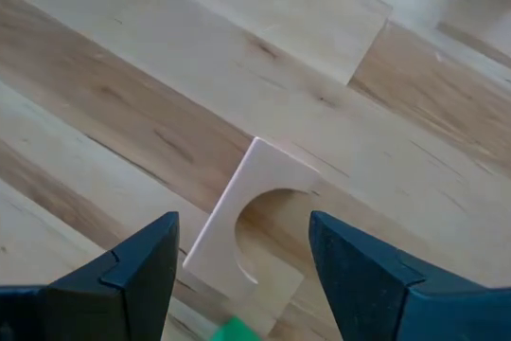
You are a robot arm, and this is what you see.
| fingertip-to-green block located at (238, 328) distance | 7 centimeters |
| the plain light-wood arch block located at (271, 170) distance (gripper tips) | 5 centimeters |
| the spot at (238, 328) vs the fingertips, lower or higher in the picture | lower |
